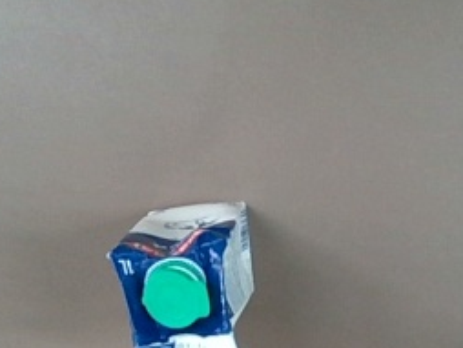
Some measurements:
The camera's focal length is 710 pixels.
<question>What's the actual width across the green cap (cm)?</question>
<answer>The real width of the green cap is roughly 3.3 centimetres.</answer>
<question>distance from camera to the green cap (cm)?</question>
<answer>The depth of the green cap is 34.3 centimetres.</answer>
